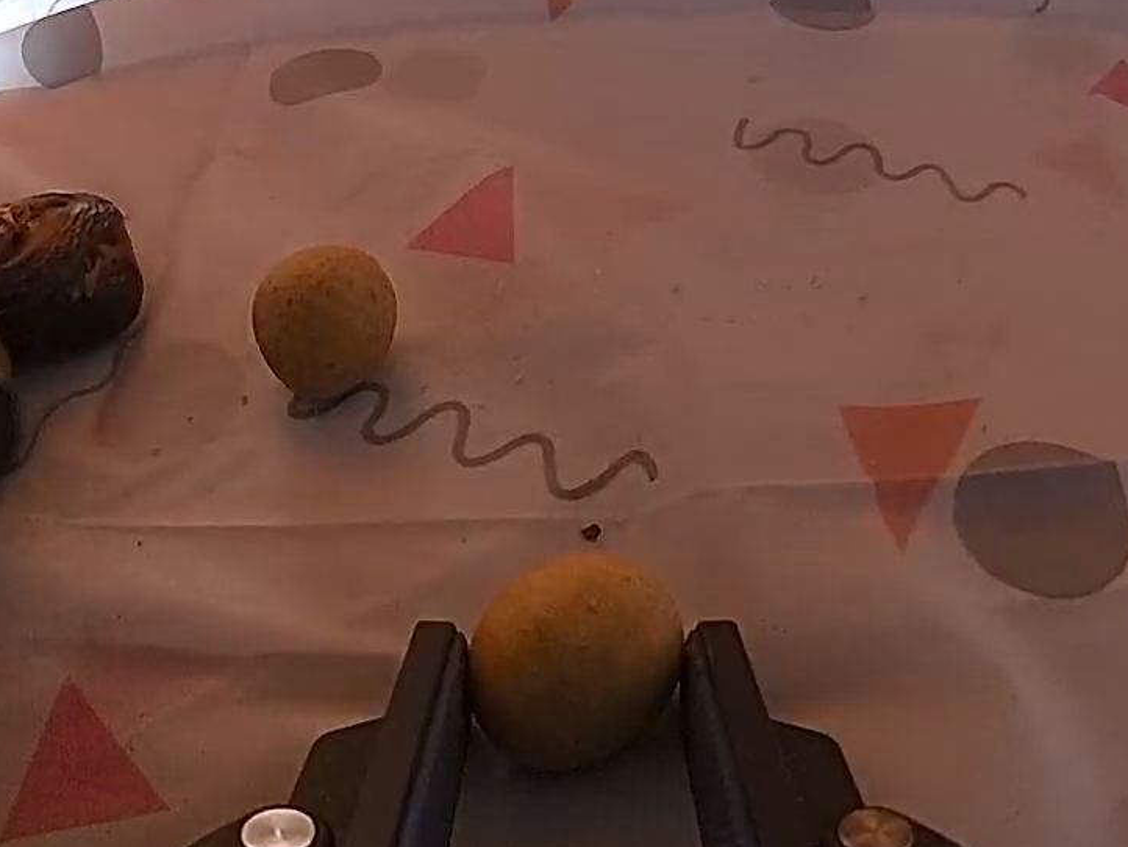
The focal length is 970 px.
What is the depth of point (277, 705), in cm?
12.6
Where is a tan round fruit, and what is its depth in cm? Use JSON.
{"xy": [575, 660], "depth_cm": 11.1}
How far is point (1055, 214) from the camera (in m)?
0.191
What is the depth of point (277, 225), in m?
0.204
